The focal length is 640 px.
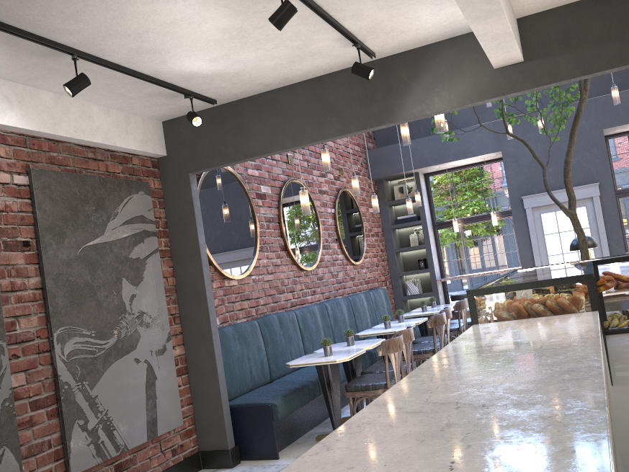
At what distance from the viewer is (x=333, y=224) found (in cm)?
921

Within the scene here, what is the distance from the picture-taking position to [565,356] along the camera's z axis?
5.45 feet

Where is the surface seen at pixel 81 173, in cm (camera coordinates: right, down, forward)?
(-171, -46, 472)

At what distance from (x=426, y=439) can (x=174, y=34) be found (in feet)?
10.8

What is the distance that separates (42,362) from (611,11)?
4324mm

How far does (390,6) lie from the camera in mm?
3875

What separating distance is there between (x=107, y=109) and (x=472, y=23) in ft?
9.37

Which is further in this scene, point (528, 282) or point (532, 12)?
point (532, 12)

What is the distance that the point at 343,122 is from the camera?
491 centimetres

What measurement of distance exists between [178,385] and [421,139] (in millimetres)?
6765

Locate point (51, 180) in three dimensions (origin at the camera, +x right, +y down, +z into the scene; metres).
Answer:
(-1.80, -0.38, 4.37)

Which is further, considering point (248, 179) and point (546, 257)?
point (546, 257)

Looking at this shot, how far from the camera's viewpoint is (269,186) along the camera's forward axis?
753 centimetres

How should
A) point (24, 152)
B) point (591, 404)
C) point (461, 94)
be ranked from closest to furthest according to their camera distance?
point (591, 404), point (24, 152), point (461, 94)

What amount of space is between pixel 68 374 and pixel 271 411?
5.86ft

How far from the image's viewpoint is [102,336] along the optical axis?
456cm

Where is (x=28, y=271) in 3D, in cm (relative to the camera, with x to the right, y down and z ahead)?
(-184, 23, 412)

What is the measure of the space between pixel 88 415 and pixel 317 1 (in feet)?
10.0

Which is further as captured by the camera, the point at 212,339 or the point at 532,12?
the point at 212,339

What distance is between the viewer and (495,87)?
14.6 ft

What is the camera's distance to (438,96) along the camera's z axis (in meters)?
4.62

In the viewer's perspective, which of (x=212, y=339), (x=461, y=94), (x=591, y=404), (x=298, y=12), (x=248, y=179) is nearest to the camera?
(x=591, y=404)

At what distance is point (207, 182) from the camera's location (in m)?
6.24
